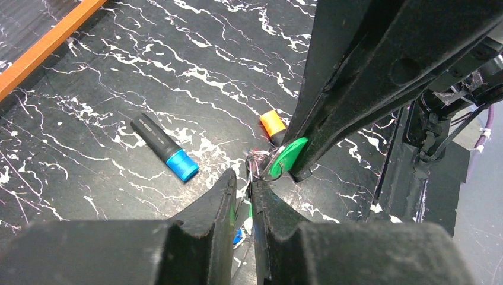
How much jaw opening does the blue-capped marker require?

Just about 2.6 centimeters.

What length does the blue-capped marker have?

I make the blue-capped marker about 10.6 centimeters.

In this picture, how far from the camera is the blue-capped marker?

Around 31.6 centimeters.

